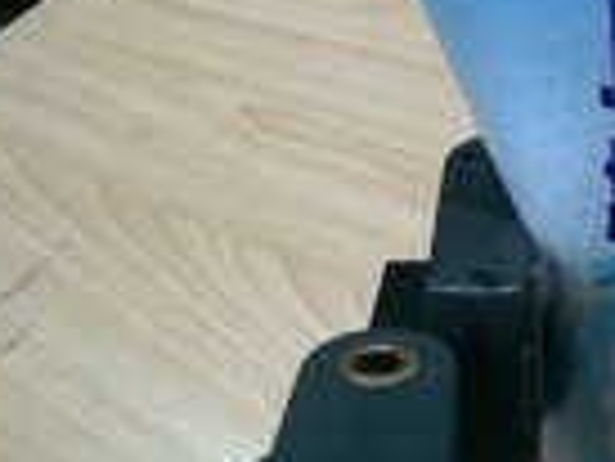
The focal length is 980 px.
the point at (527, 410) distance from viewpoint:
0.080 m
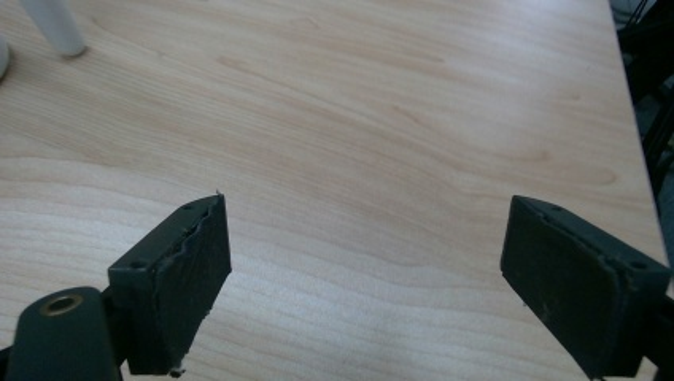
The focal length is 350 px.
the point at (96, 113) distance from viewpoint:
0.190 m
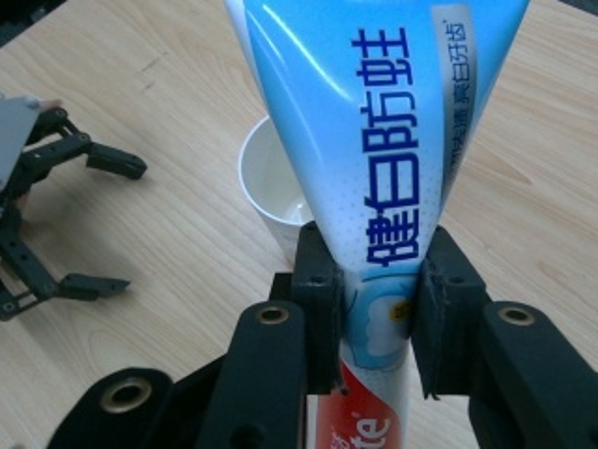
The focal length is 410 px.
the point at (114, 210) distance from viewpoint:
0.331 m
